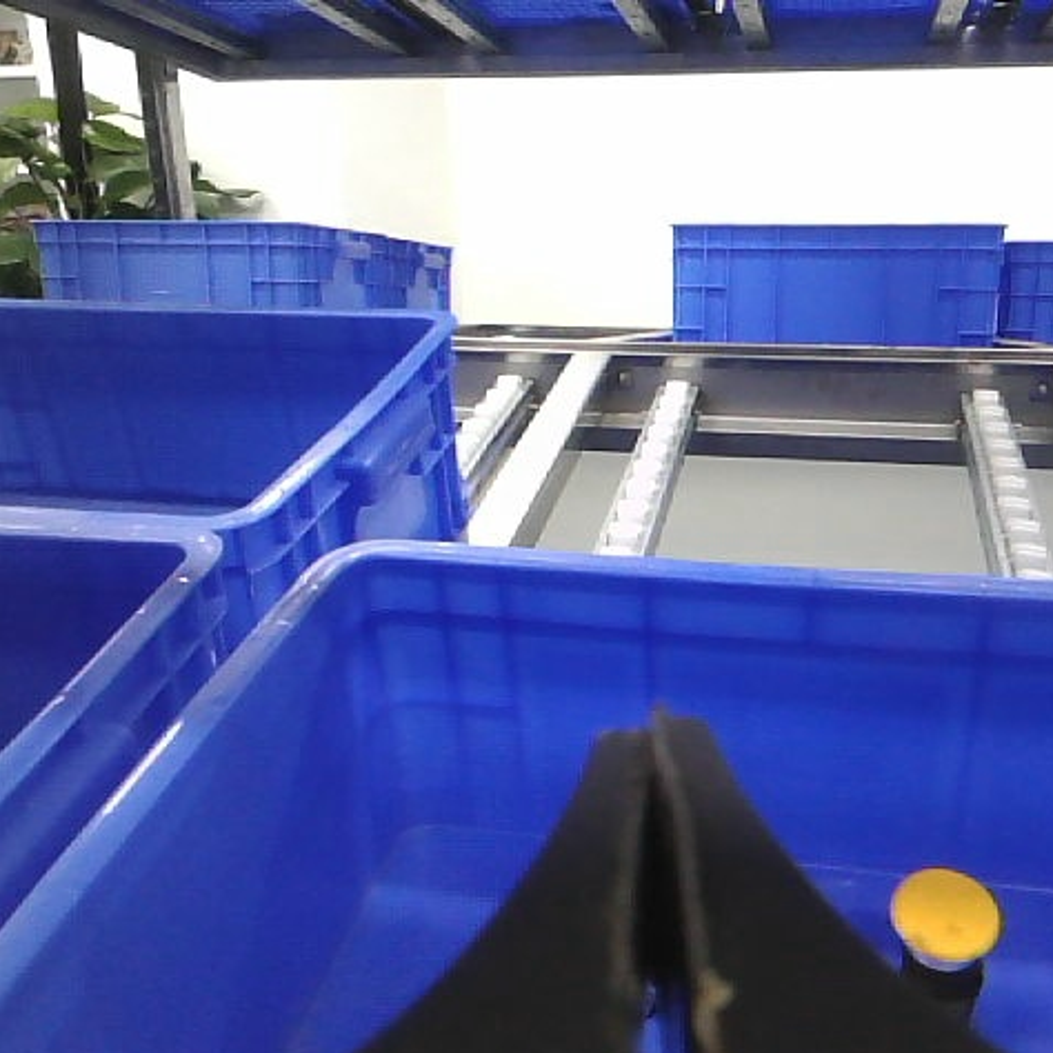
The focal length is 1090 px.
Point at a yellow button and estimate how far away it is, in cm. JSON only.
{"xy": [945, 916], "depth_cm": 40.6}
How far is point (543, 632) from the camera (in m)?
0.487
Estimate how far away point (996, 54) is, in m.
1.947
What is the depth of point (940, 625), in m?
0.450
